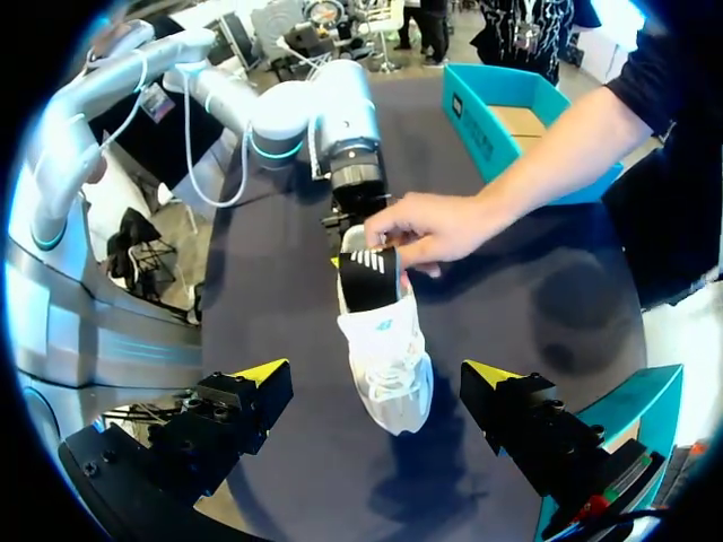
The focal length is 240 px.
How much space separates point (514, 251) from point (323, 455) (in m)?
0.480

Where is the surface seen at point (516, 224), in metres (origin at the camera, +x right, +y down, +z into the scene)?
(0.260, -0.100, 0.382)

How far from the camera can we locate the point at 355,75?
290mm

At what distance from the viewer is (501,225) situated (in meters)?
0.223

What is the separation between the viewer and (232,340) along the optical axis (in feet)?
1.289

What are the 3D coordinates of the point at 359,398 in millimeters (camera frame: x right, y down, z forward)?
(-27, 186, 334)

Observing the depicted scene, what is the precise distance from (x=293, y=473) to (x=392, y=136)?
0.739 metres

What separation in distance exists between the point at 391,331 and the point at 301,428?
0.261 metres

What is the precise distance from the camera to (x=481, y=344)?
1.089 feet

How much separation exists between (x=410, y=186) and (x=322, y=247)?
0.674ft

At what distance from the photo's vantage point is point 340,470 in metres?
0.296

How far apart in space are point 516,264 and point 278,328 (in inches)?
16.93

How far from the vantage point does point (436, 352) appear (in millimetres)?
340

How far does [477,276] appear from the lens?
36.6 cm

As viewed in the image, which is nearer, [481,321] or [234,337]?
[481,321]

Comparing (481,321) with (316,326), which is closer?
(481,321)

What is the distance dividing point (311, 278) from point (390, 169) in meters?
0.271

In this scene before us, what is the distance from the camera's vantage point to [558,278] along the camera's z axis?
340 millimetres

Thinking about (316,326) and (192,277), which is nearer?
(316,326)

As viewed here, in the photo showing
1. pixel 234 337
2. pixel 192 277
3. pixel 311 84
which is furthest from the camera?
pixel 192 277

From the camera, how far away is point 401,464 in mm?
288

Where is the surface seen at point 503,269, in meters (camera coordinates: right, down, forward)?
(0.213, -0.014, 0.362)

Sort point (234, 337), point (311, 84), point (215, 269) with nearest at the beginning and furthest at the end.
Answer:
point (311, 84), point (234, 337), point (215, 269)
